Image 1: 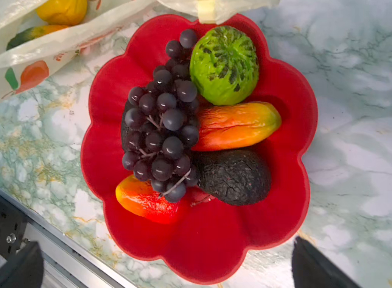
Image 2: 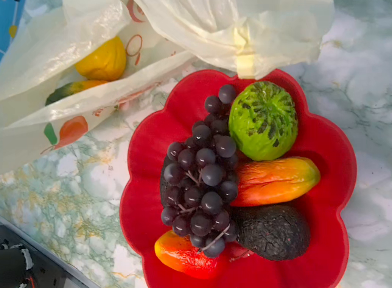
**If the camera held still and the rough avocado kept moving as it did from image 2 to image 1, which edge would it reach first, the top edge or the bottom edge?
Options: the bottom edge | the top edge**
the top edge

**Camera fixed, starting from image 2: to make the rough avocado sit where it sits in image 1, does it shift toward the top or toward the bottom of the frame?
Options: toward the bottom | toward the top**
toward the top

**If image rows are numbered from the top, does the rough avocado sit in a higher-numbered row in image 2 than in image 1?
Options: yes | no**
yes

